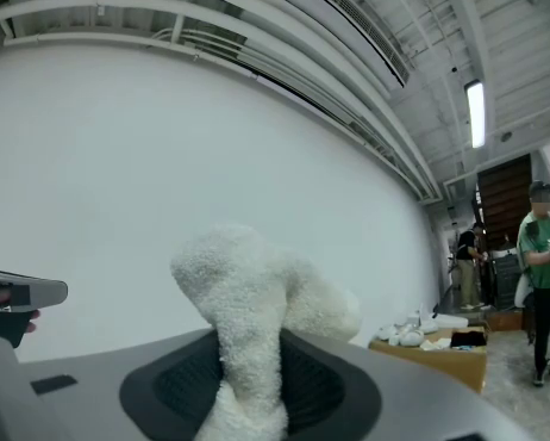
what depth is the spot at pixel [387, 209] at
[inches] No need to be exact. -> 76 in.
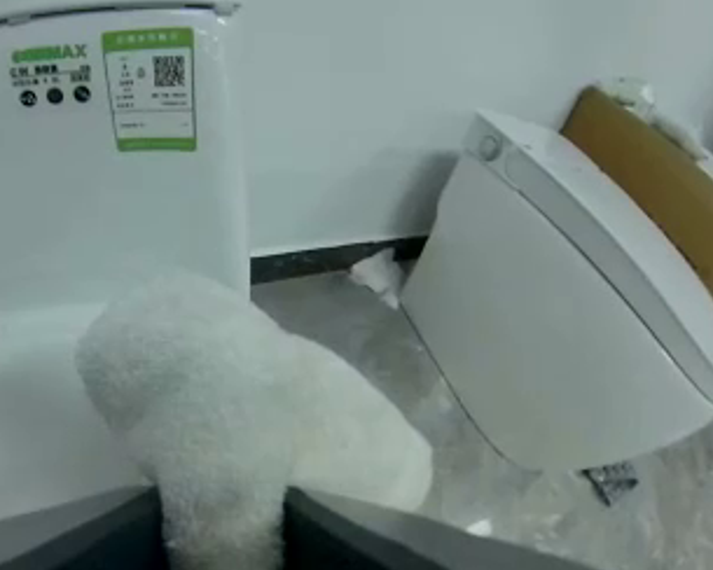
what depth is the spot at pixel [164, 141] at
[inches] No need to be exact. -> 7 in.
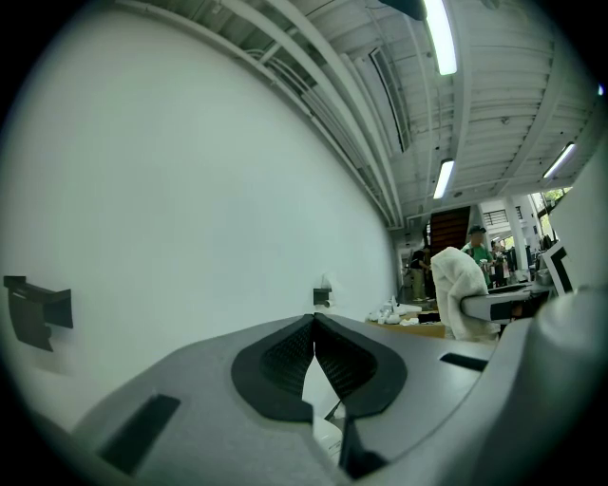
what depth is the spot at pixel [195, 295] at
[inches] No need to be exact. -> 14 in.
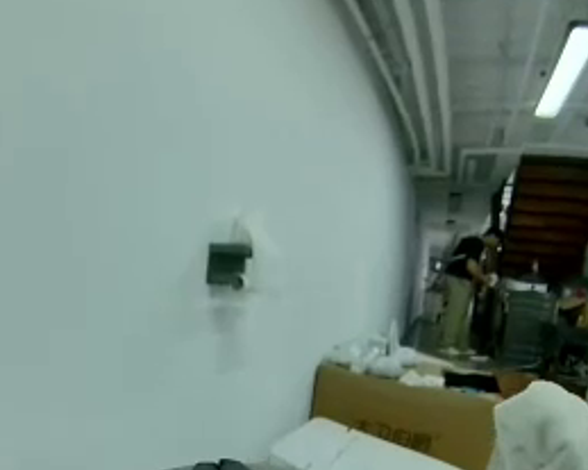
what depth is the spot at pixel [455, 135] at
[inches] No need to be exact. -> 157 in.
